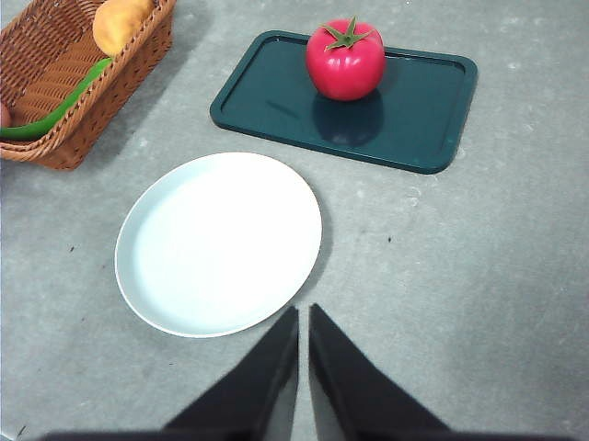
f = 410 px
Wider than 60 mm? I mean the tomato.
Yep
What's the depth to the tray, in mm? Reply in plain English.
Looking through the camera, the tray is about 423 mm away.
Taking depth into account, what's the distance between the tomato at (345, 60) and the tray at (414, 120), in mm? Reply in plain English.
Going straight from the tomato to the tray covers 93 mm.
